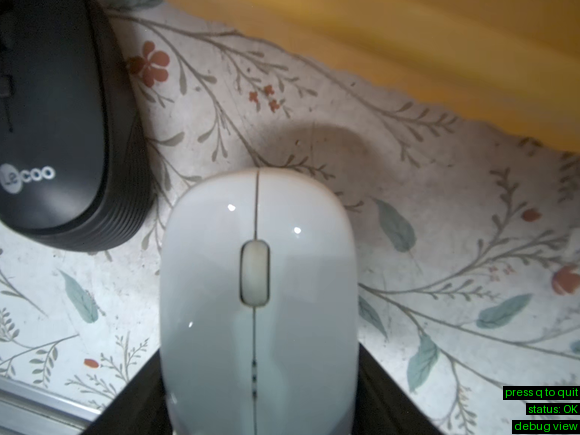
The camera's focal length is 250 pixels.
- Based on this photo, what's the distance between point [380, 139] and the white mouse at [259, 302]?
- 3 inches
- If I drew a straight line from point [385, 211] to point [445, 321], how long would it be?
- 2 inches
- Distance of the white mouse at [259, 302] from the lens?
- 3 inches
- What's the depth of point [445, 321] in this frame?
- 5 inches
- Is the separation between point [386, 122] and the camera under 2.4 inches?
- no
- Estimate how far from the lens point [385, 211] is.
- 4 inches
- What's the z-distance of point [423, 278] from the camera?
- 5 inches
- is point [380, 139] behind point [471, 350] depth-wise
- no
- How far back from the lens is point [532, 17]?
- 4 inches
